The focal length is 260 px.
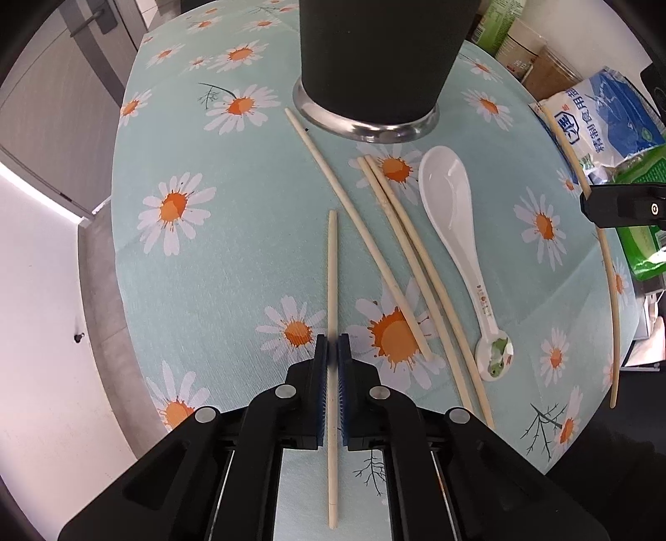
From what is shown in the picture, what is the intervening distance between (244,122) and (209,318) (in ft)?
0.458

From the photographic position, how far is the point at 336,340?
127mm

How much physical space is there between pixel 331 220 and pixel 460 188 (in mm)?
78

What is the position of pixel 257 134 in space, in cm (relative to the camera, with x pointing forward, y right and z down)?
(15.4, -5.4, -10.1)

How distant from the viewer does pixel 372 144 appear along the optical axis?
156 millimetres

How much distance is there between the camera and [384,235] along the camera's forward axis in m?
0.142

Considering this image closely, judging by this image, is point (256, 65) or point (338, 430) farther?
point (256, 65)

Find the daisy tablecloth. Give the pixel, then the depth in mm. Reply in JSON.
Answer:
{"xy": [233, 249], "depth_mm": 136}

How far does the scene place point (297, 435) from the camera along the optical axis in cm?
6.6

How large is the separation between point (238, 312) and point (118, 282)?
0.316ft

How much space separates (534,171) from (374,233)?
17.3 cm

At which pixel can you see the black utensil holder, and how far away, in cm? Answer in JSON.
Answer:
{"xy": [374, 63], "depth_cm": 10.1}

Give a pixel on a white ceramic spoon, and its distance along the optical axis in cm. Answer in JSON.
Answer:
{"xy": [452, 217], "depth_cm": 13.3}

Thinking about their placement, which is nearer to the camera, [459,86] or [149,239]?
[149,239]

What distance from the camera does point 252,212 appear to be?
14.1 centimetres

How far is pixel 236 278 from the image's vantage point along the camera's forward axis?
0.133 meters

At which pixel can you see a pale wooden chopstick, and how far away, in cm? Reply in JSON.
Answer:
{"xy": [331, 266], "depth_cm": 13.7}

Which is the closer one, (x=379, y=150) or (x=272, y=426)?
(x=272, y=426)

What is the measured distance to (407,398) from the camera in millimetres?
75

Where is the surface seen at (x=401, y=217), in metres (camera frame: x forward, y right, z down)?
(0.142, 0.039, -0.035)

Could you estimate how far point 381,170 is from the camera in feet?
0.497
